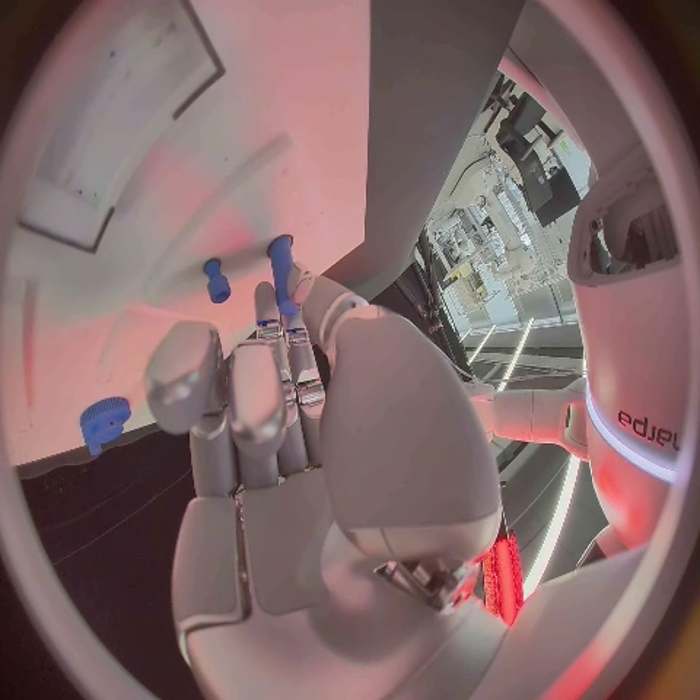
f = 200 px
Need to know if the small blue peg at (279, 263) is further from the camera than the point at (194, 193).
Yes
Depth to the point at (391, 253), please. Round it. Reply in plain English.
I'd estimate 36 centimeters.
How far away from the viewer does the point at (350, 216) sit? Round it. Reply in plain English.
The depth is 17 centimeters.
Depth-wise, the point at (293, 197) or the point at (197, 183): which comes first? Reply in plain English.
Looks like the point at (197, 183).
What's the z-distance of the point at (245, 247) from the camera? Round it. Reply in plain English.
Around 12 centimeters.
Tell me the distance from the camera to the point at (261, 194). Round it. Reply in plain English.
It's 9 centimeters away.
